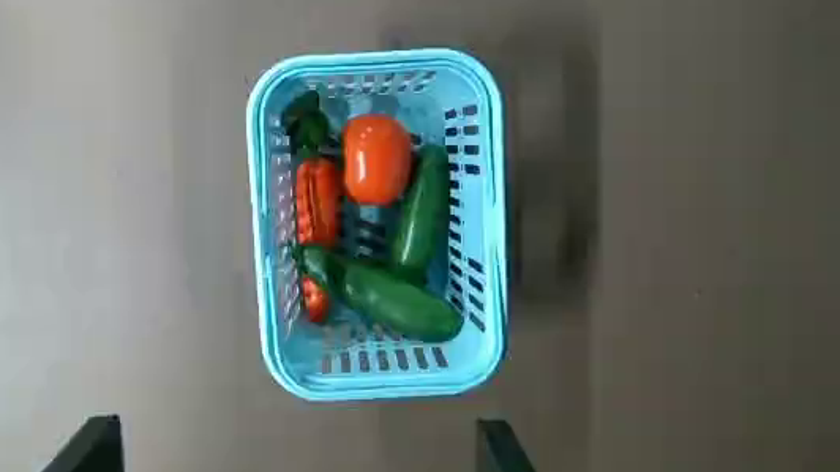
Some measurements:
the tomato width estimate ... 63 millimetres
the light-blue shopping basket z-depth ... 484 millimetres
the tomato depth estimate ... 548 millimetres
